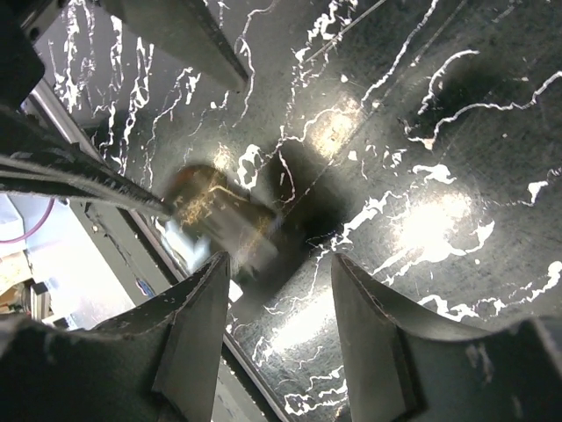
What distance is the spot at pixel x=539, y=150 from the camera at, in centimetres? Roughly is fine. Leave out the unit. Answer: 17
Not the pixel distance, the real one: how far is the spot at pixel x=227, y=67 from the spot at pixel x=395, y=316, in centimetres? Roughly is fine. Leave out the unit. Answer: 14
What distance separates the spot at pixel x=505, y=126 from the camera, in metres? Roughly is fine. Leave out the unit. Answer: 0.17
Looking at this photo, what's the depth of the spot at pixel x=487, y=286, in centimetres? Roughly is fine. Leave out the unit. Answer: 20
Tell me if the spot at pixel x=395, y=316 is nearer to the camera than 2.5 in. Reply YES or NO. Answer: NO.
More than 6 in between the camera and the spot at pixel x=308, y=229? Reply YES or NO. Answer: YES.
